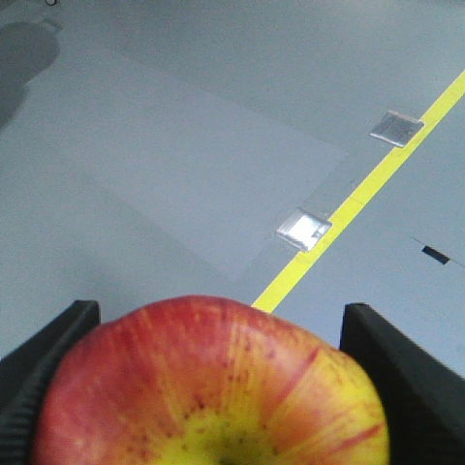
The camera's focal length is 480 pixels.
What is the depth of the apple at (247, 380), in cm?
9.2
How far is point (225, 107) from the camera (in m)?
1.765
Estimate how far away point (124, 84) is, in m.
2.038
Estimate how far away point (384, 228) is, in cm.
126.8
